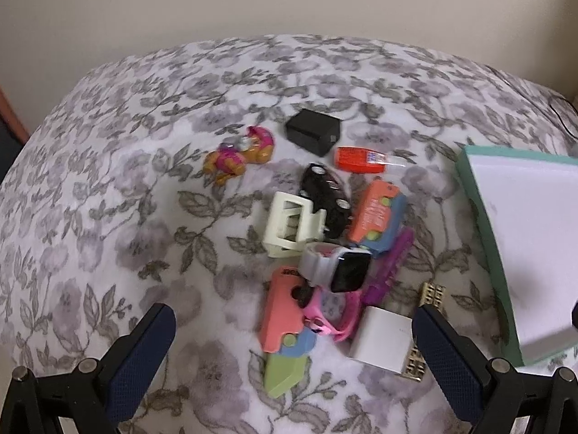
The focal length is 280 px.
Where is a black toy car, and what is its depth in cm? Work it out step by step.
Location: (326, 200)
Opposite edges: (307, 165), (344, 235)
Apparent span = sqrt((344 - 307)**2 + (235 - 165)**2) = 79 px
Real span ~ 7.3 cm
Depth = focal length * real span / apparent span = 280 * 7.3 / 79 = 25.9 cm
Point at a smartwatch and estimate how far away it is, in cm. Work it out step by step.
Location: (346, 271)
Opposite edges: (299, 263), (367, 273)
Apparent span = sqrt((367 - 299)**2 + (273 - 263)**2) = 69 px
Real span ~ 5.0 cm
Depth = focal length * real span / apparent span = 280 * 5.0 / 69 = 20.3 cm
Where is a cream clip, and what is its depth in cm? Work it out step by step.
Location: (289, 225)
Opposite edges: (266, 222), (323, 236)
Apparent span = sqrt((323 - 266)**2 + (236 - 222)**2) = 59 px
Real span ~ 4.9 cm
Depth = focal length * real span / apparent span = 280 * 4.9 / 59 = 23.3 cm
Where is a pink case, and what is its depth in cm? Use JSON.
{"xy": [280, 309], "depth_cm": 20.6}
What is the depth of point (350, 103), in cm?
33.4
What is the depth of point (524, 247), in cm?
22.2
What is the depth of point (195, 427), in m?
0.177
